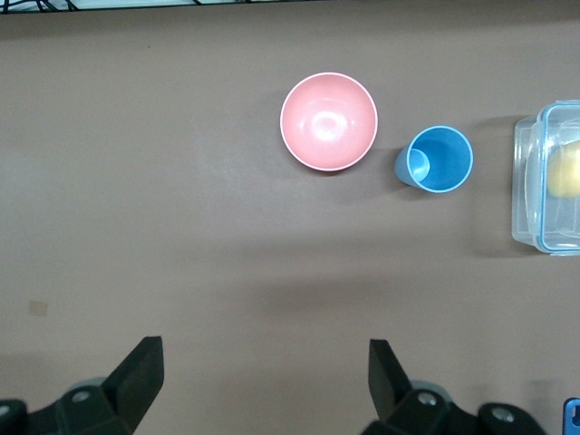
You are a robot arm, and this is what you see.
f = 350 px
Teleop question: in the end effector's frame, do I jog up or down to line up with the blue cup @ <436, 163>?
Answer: Up.
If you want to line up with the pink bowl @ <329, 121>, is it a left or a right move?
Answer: Right.
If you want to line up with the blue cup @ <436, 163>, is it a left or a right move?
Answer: Right.
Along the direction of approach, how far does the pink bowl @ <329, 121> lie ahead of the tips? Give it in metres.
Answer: About 0.380 metres.
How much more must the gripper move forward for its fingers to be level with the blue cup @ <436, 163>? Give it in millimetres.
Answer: About 361 millimetres.
